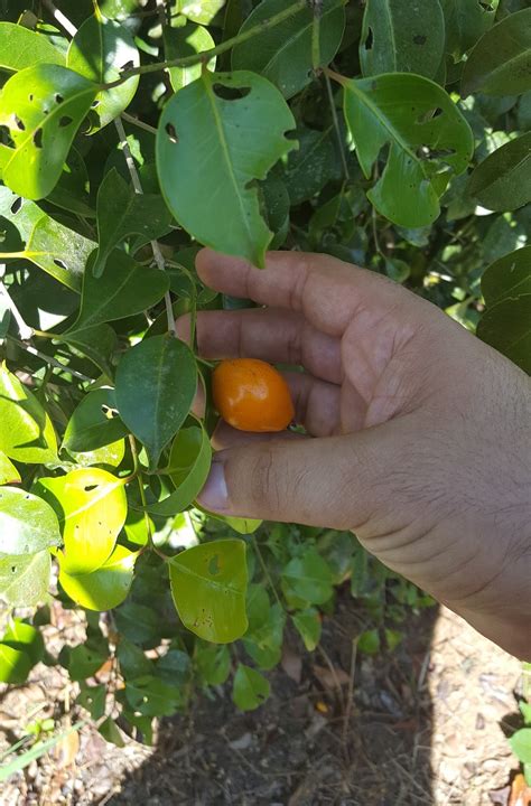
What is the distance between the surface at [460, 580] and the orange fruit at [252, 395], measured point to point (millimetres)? I get 119 millimeters.
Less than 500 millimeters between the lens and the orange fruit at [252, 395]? Yes.
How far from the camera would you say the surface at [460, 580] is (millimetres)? That's 444 millimeters.
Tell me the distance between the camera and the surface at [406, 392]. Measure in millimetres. Maybe 437 millimeters.
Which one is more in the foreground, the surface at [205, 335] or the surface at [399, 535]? The surface at [399, 535] sits closer.
